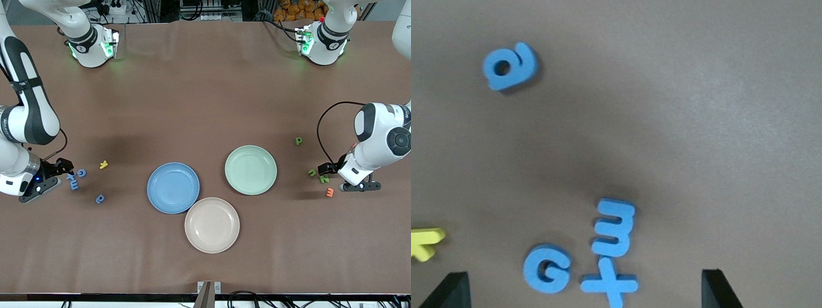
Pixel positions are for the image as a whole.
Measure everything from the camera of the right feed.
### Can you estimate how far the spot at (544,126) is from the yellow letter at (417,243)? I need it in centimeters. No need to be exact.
12 centimeters

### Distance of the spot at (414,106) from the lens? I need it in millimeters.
256 millimeters

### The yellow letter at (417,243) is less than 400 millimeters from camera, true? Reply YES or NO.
YES

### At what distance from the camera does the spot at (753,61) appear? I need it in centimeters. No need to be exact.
24 centimeters

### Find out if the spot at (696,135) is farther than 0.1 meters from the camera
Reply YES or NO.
YES

